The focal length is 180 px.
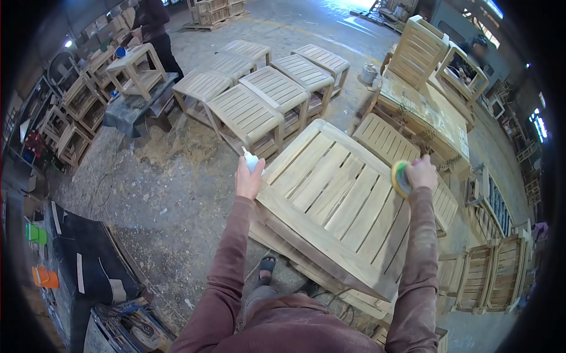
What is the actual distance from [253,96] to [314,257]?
3.443 feet

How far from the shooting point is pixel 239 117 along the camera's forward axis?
3.527 ft

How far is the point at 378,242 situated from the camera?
371mm

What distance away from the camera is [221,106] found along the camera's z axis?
111.1 centimetres

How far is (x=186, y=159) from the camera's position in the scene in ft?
4.845

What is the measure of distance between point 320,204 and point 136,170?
1.827 m

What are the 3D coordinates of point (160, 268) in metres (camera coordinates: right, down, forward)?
(-0.969, 0.748, 1.133)

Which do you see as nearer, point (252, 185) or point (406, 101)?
point (252, 185)

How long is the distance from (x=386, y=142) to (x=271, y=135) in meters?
0.858

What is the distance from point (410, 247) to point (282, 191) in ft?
1.033

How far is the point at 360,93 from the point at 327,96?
658 millimetres

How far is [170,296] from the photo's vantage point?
41.26 inches

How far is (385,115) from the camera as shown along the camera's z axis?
5.240ft

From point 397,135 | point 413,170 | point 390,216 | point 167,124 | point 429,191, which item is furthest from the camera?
point 167,124

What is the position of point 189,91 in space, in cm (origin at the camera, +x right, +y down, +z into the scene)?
(-69.7, -69.3, 119.7)

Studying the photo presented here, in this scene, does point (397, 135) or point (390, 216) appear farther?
point (397, 135)

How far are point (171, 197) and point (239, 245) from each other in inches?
50.76

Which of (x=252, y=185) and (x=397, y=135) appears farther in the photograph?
(x=397, y=135)

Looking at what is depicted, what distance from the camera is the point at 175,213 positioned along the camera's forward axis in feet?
4.269

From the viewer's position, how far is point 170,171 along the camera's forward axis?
142.4 cm

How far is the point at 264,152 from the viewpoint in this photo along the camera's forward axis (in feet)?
4.553

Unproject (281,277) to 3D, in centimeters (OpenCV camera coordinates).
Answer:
(2.8, 69.4, 112.9)

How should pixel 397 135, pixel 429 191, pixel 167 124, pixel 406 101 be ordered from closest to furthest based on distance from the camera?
pixel 429 191 → pixel 406 101 → pixel 397 135 → pixel 167 124
